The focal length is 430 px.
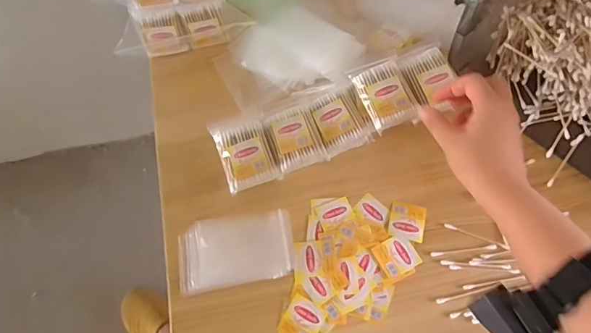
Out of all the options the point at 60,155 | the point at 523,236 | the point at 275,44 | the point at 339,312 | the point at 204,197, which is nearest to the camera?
the point at 523,236

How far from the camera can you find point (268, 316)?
451 mm

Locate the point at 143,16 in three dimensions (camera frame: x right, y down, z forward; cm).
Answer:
(-19.1, -18.9, 54.2)

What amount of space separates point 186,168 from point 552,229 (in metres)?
0.40

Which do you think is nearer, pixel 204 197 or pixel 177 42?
pixel 204 197

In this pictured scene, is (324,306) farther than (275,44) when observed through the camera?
No

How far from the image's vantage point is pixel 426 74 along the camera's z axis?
0.50 meters

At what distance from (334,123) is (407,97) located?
0.09 metres

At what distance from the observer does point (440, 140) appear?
401 mm

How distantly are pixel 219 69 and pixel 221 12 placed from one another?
7.4cm

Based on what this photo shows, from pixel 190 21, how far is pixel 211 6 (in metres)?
0.04

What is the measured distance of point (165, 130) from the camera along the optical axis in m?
0.55

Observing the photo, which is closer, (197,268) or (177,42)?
(197,268)

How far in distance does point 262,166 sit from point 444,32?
0.964ft

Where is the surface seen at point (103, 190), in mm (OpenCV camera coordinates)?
(-504, 64, 1141)

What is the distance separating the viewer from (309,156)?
0.49 metres

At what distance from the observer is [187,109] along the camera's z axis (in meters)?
0.56

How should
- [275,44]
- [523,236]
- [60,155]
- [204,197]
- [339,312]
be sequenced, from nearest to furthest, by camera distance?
[523,236]
[339,312]
[204,197]
[275,44]
[60,155]

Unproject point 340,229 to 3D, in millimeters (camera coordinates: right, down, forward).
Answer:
(50, 71, 481)

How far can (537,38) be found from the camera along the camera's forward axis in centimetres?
50.2

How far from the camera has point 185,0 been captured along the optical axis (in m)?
0.54

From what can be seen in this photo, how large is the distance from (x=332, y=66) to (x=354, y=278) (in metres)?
0.26

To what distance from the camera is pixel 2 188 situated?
42.59 inches
